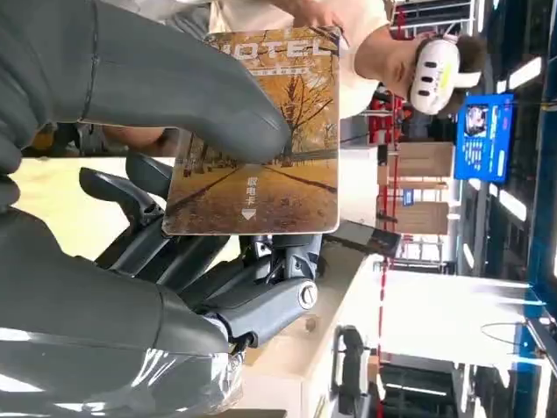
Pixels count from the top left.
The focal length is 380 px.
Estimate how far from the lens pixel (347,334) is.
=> 94.5 cm.
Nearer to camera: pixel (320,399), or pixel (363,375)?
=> Pixel (320,399).
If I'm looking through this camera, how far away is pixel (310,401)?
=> 70.4 cm.
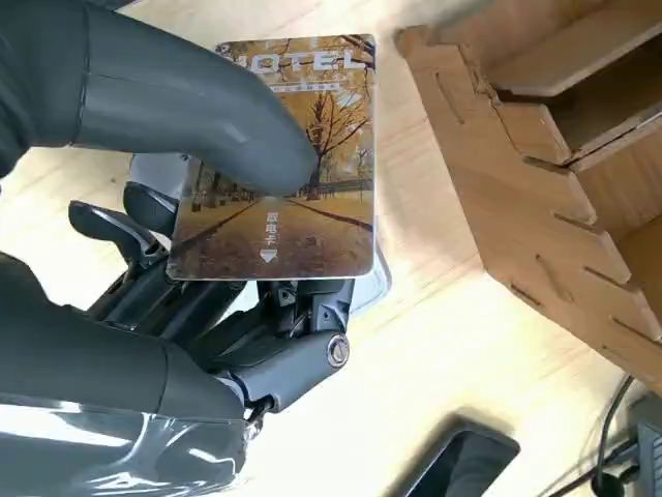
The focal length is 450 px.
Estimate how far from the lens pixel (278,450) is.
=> 29.0 cm.
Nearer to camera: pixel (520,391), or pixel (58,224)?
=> Pixel (58,224).
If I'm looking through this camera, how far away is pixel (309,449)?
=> 29.9 cm.
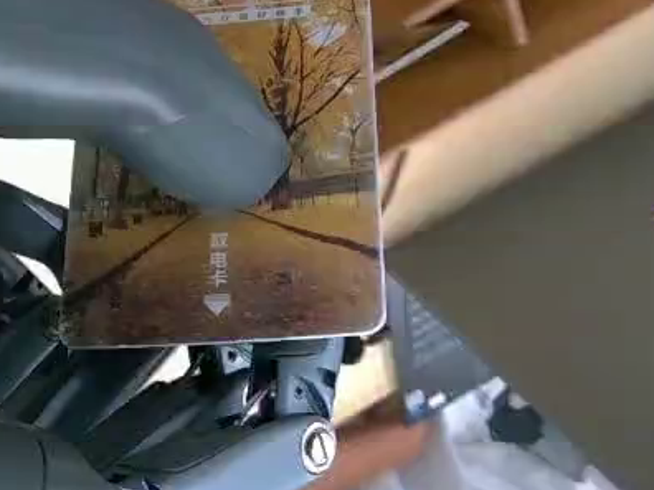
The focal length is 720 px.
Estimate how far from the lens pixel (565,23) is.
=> 26.4 cm.
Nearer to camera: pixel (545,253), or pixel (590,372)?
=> Pixel (590,372).
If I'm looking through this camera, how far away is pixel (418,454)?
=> 70.9 cm.
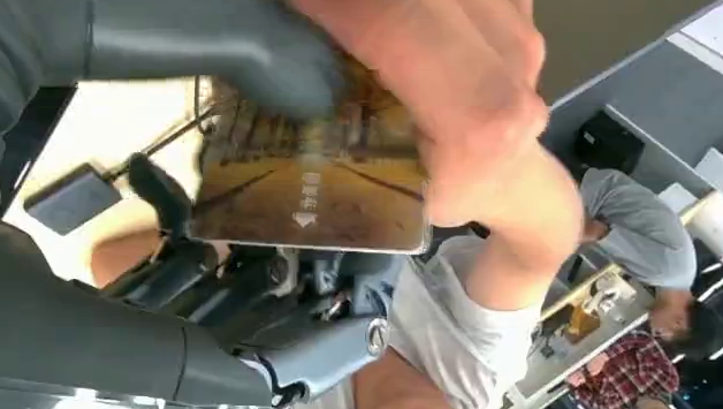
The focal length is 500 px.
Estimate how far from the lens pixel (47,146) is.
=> 41.6 cm.
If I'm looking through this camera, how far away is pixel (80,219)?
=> 46.9 cm.
